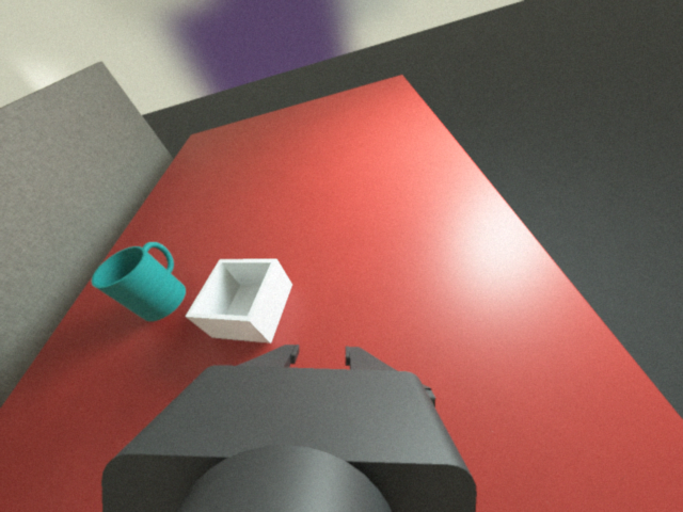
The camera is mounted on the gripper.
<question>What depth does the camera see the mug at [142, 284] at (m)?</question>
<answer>From the lens, the mug at [142, 284] is about 0.401 meters away.</answer>
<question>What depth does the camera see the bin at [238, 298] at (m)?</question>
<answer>From the lens, the bin at [238, 298] is about 0.434 meters away.</answer>
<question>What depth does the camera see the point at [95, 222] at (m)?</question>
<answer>From the lens, the point at [95, 222] is about 0.737 meters away.</answer>
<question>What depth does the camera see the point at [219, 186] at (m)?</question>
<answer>From the lens, the point at [219, 186] is about 0.709 meters away.</answer>
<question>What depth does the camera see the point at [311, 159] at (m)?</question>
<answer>From the lens, the point at [311, 159] is about 0.692 meters away.</answer>
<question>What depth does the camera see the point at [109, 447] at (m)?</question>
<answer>From the lens, the point at [109, 447] is about 0.328 meters away.</answer>
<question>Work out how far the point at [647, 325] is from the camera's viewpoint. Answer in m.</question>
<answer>From the lens, the point at [647, 325] is about 0.839 meters away.</answer>
